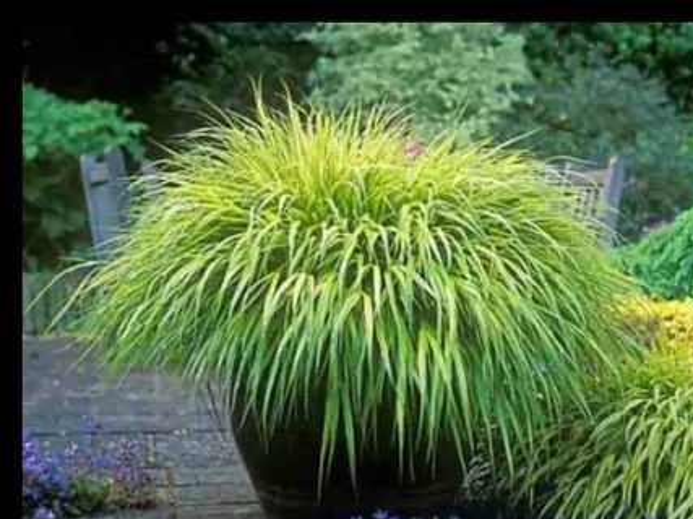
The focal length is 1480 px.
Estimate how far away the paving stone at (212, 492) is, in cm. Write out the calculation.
Endpoints: (175, 493), (254, 493)
Physical span ≈ 22.5 cm
Span in pixels = 254 − 175 = 79 px
Distance from the camera = focal length × physical span / span in pixels = 1480 × 22.5 / 79 = 421.5 cm
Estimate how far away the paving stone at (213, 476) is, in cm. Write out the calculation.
Endpoints: (171, 477), (248, 477)
Physical span ≈ 23.2 cm
Span in pixels = 248 − 171 = 77 px
Distance from the camera = focal length × physical span / span in pixels = 1480 × 23.2 / 77 = 445.9 cm
